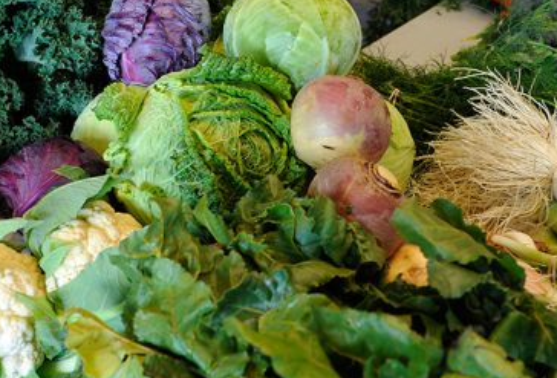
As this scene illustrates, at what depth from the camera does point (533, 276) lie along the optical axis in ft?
3.41

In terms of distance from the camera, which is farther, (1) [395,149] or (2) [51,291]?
(1) [395,149]

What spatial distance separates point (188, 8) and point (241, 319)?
0.70 m

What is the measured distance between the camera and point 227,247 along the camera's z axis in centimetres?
94

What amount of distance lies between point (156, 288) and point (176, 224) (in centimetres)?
10

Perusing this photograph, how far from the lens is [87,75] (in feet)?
4.40

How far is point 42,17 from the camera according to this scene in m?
1.23

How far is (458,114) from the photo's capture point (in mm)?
1500

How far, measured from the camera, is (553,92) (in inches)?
57.8

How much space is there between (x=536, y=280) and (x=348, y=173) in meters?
0.29

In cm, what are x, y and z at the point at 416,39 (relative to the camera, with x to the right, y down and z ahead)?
(39, -42, 219)

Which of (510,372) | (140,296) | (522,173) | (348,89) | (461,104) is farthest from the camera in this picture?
(461,104)

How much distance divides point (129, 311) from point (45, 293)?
197 millimetres

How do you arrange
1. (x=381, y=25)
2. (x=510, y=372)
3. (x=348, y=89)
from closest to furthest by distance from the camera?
(x=510, y=372) < (x=348, y=89) < (x=381, y=25)

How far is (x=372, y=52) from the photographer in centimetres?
197

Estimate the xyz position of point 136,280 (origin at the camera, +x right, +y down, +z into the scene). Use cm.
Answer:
(-15, 10, 89)

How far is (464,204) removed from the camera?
1.34 metres

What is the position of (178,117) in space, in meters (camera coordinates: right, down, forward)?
(-0.14, -0.10, 1.10)

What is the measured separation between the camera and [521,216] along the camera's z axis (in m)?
1.29

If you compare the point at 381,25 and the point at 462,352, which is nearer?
the point at 462,352

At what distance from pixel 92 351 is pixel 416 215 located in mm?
369

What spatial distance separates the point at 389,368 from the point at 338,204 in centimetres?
30

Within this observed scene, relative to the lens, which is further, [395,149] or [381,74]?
[381,74]
